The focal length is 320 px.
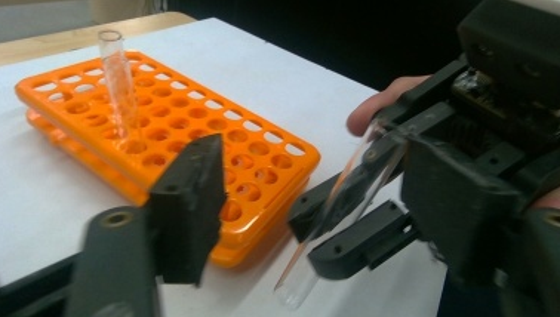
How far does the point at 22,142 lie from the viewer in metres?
0.28

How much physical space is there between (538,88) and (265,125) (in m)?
0.21

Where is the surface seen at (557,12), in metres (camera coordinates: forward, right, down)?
(0.101, 0.088, -0.047)

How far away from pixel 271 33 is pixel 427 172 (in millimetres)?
1294

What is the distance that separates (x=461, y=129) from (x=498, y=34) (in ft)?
0.16

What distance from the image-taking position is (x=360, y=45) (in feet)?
3.51

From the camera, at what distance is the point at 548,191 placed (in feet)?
0.39

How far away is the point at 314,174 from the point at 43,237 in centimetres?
23.0

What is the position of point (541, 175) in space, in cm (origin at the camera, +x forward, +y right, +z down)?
(11.5, 9.4, 0.6)

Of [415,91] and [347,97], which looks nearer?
[415,91]

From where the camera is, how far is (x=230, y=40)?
1.756 feet

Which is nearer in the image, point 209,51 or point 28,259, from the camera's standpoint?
point 28,259

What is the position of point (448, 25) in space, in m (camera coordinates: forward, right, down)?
(0.898, 0.477, -0.377)

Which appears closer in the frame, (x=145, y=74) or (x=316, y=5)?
(x=145, y=74)

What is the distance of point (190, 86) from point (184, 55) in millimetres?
180

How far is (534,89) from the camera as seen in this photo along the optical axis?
0.388ft

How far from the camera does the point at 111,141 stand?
0.781 ft

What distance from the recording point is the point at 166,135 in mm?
261

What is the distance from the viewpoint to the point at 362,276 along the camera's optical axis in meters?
0.25

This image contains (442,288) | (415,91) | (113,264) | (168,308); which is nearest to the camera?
(113,264)

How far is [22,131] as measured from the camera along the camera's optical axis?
29.4 centimetres

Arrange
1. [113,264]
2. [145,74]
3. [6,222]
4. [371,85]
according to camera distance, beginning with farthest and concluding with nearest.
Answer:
[371,85] → [145,74] → [6,222] → [113,264]

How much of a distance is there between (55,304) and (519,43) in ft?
0.49
